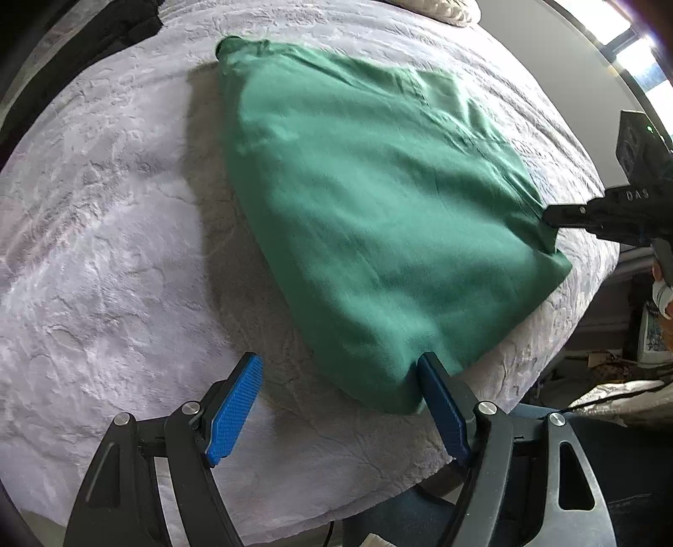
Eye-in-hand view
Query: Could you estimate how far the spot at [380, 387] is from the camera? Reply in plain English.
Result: 11.5 cm.
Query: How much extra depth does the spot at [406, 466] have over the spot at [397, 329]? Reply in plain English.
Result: The gap is 5.7 cm.
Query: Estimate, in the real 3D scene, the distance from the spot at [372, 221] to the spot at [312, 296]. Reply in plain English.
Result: Just about 5.0 cm.
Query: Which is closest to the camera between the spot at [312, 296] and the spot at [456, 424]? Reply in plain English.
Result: The spot at [456, 424] is closer.
